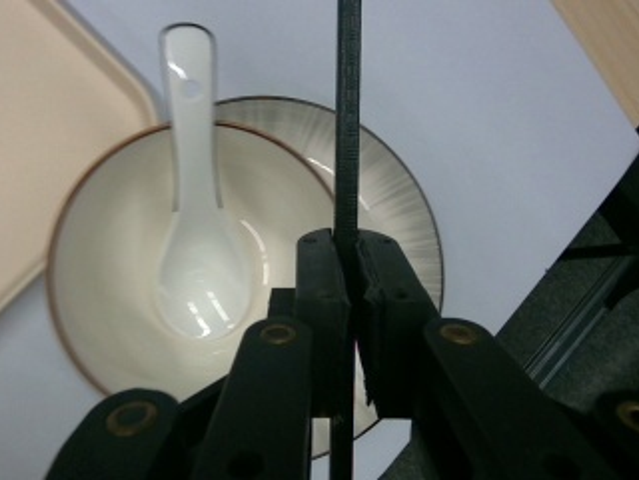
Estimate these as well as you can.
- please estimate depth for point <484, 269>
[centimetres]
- Approximately 26.9 centimetres.
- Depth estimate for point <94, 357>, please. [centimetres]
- The camera is 15.7 centimetres from point <94, 357>.
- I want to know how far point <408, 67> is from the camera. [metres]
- About 0.254 metres from the camera.
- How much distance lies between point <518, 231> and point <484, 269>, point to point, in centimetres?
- The distance is about 3.3 centimetres.
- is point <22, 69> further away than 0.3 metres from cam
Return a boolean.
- false
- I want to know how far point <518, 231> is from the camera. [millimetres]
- Roughly 275 millimetres from the viewpoint.
